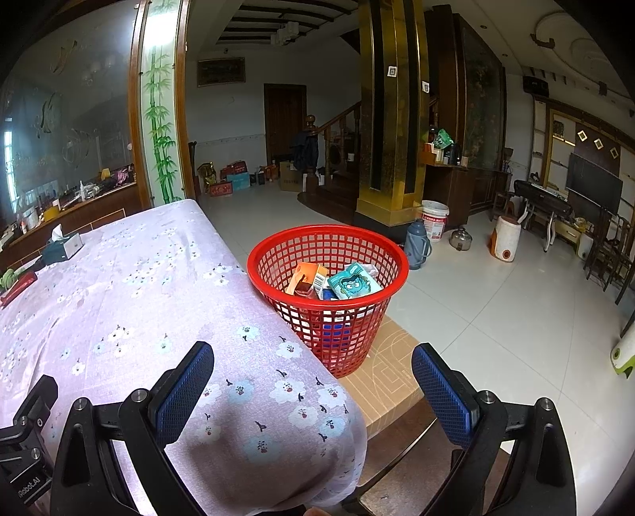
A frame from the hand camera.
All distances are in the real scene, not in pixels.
Straight-line distance, point <154, 259> to point <280, 216>? Answer: 250.0 cm
What distance separates point <389, 335> from point <434, 122>? Answer: 291.0 cm
Compare point <154, 259> with point <280, 216>: which one is closer to the camera? Answer: point <154, 259>
90 cm — is point <389, 335> closer than that to the camera? Reply YES or NO. Answer: YES
Does point <448, 175> lie beyond 500 cm of the camera? Reply YES or NO. Answer: NO
What's the depth to point <369, 296>? Answer: 24.3 cm
Which sits closer to the camera, point <362, 325> or point <434, 122>, in this frame? Answer: point <362, 325>
